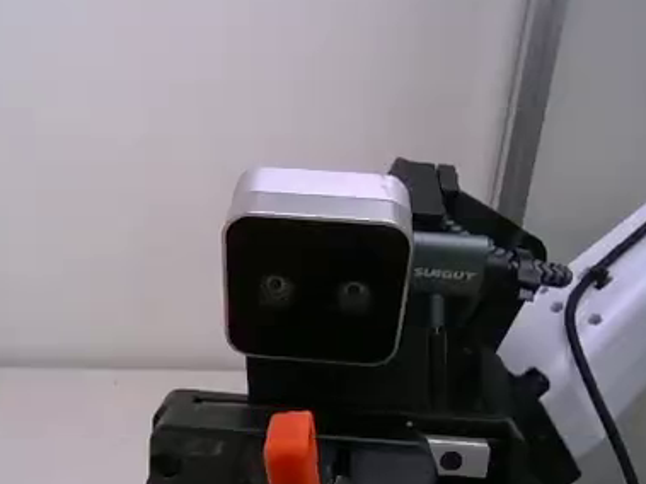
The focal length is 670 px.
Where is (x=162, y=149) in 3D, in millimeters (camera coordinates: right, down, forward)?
(-206, -119, 855)

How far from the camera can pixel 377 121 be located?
0.88 meters

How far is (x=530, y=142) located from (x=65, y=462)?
69.0cm

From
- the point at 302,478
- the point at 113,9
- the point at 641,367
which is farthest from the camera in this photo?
the point at 113,9

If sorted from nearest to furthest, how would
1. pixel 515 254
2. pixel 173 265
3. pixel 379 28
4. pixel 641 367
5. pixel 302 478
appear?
pixel 302 478, pixel 515 254, pixel 641 367, pixel 379 28, pixel 173 265

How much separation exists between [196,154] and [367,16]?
27.4 cm

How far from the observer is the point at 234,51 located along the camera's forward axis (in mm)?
829

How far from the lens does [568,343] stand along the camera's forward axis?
0.957 feet

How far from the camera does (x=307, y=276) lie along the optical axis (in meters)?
0.15

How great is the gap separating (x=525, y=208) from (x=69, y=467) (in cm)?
65.5

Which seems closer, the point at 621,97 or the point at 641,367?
the point at 641,367

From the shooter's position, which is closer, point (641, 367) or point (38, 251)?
point (641, 367)

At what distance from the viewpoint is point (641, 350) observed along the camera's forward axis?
0.992 feet

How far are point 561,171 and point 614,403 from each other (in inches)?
24.53

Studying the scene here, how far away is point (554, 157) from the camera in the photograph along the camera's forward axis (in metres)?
0.87

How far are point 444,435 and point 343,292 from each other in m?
0.06

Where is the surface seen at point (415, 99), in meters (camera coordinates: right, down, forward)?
(0.118, -0.183, 0.880)

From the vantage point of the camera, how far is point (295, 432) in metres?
0.08

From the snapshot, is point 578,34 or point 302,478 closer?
point 302,478

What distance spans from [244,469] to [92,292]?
80.1cm

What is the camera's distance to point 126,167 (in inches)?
33.71

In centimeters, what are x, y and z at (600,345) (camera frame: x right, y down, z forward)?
(12.1, 4.5, 29.3)

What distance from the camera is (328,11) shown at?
829 mm
